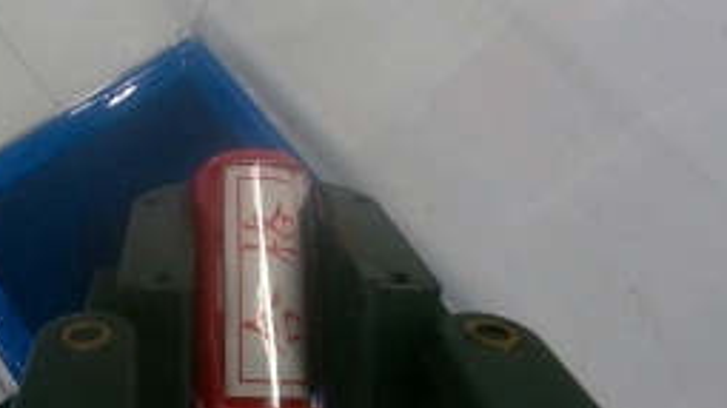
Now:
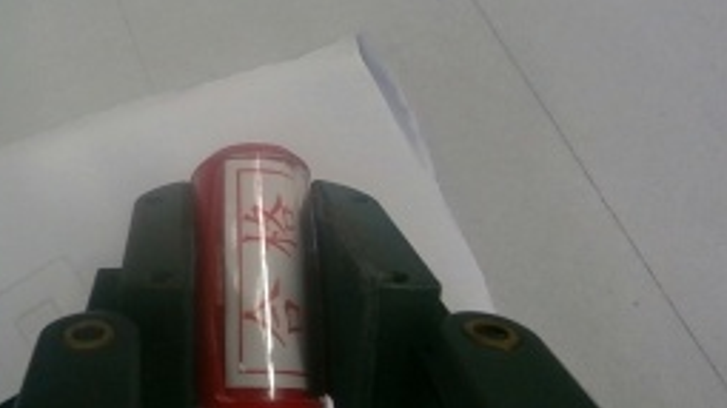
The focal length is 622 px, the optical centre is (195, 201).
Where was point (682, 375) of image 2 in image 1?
[20, 90]
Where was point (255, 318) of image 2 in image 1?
moved
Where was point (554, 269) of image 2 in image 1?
out of view
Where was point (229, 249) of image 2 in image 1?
moved
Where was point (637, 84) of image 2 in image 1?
out of view
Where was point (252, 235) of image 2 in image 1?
moved
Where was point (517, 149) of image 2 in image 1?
out of view
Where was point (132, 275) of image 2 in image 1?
on the gripper
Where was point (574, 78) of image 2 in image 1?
out of view
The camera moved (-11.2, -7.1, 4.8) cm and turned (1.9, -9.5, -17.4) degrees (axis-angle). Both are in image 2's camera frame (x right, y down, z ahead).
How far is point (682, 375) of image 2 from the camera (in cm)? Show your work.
Match in image 1: (20, 90)
Lens distortion: small
Corrected for the turn = (20, 90) rotated by (-1.9, 9.5, 17.4) degrees = (163, 83)
Shift in x = 163 - 682 = -519 px
Pixels from centre = 163 - 195 = -32 px
Depth = (focal length · move right - pixels from centre · move ahead) / shift = (622 · (-11.2) - (-32) · 4.8) / (-519) = (-6966.4 - (-153.6)) / (-519) = -6812.8 / (-519) = 13.1 cm
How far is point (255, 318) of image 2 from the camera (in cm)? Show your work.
Match in image 1: it moved, so can't triangulate
Depth ≈ 9.0 cm
